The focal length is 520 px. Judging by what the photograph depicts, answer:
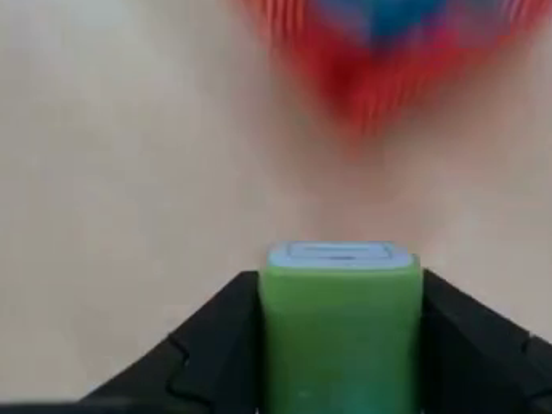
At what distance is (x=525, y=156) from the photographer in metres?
0.255

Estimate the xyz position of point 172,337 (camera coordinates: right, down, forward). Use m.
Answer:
(-0.015, 0.019, 0.075)

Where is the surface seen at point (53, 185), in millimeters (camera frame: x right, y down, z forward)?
(-125, -12, 296)

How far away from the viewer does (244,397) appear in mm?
79

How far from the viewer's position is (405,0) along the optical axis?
0.253m

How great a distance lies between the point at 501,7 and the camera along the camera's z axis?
0.813 feet

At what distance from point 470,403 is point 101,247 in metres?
0.237

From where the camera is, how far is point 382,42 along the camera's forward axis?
0.825 feet

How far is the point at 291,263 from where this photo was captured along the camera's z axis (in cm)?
8.8

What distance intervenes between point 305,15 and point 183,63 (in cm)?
8.4

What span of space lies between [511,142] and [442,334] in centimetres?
20.8

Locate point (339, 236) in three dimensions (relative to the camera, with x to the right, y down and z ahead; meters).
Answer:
(0.032, 0.015, 0.257)

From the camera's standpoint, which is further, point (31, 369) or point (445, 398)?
point (31, 369)

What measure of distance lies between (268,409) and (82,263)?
8.34 inches

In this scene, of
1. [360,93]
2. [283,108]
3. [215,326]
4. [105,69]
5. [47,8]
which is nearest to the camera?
[215,326]

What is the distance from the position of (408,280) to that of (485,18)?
208 mm

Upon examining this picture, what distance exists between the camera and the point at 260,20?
244mm

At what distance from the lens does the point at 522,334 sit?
7.5 cm

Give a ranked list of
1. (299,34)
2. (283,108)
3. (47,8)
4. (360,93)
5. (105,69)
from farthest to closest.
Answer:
(47,8)
(105,69)
(283,108)
(299,34)
(360,93)

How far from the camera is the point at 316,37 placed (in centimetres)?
26.2

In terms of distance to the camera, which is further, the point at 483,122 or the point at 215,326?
the point at 483,122

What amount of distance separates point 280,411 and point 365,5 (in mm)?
220

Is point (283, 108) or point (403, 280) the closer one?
point (403, 280)
